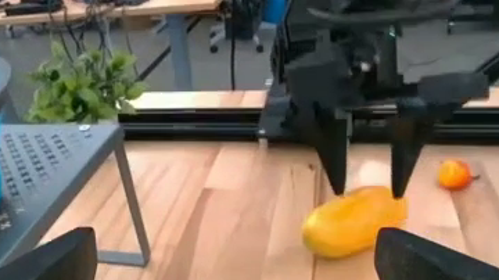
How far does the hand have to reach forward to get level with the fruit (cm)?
27.1
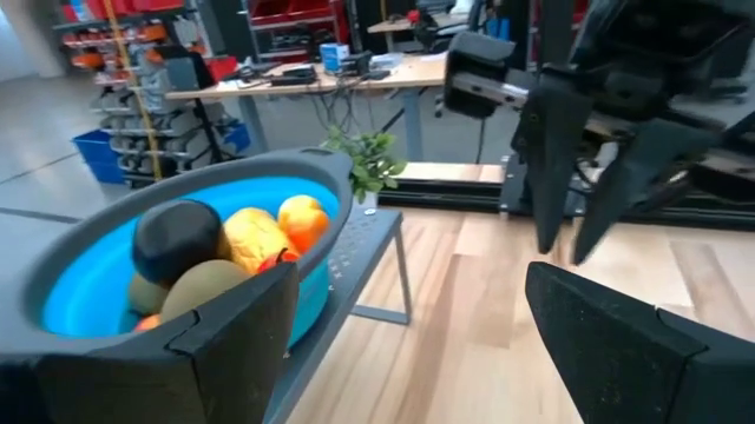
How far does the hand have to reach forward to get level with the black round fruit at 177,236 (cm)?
10.9
